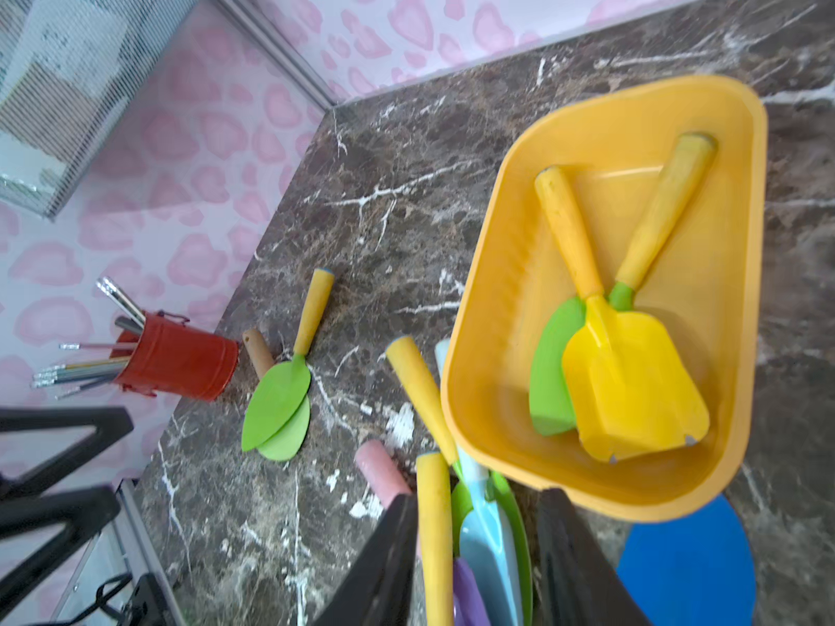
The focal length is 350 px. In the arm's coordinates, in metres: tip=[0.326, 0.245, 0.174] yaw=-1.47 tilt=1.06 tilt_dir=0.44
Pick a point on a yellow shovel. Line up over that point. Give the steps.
Yellow shovel: at (640, 407)
Where the gripper would land: (605, 520)
Offset right in the image ≈ 0.034 m
Offset up in the image ≈ 0.055 m
Image right, in the arm's axes = (cos(yaw), sin(yaw)) = (cos(-1.47), sin(-1.47)) = (0.101, -0.995)
Image up, in the arm's axes = (-sin(yaw), cos(yaw)) = (0.995, 0.101)
Move = offset right × image right + offset up × image up = 0.034 × (0.101, -0.995) + 0.055 × (0.995, 0.101) = (0.058, -0.028) m
New position = tip + move = (0.326, 0.245) + (0.058, -0.028) = (0.384, 0.217) m
Length of the move = √(0.058² + (-0.028)²) = 0.064 m
Already lined up (within 0.02 m)? 0.064 ≥ 0.02, so no
